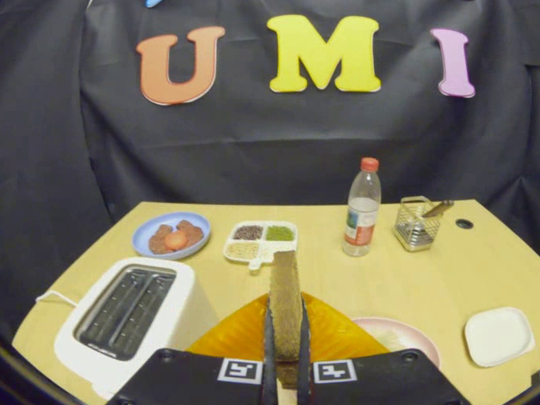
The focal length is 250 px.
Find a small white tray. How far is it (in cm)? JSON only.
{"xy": [267, 247], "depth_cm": 52.4}
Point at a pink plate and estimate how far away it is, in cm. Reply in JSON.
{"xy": [394, 333], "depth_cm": 28.7}
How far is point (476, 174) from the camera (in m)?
0.831
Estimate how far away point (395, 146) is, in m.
0.810
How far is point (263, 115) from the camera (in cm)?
77.3
